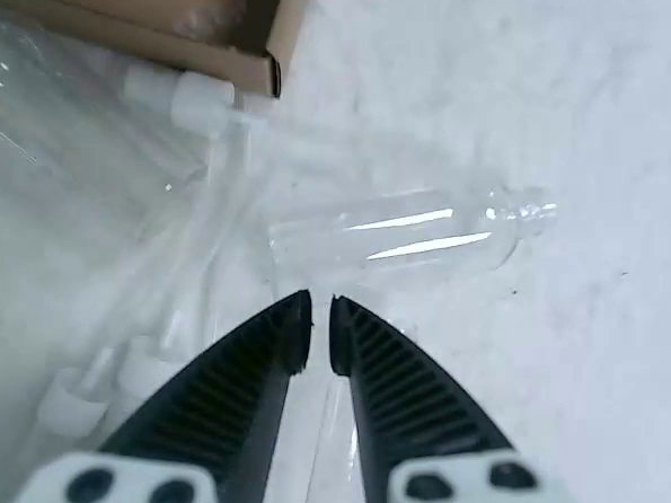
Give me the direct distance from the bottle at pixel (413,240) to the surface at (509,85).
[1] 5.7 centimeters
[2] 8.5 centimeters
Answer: 2
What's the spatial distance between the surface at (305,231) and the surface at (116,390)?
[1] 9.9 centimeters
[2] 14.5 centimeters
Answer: 1
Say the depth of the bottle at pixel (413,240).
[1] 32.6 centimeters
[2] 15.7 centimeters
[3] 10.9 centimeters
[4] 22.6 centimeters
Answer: 4
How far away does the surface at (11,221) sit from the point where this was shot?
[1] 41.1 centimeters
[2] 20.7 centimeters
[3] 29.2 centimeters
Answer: 2
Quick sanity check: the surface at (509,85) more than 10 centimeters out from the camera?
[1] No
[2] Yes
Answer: 2
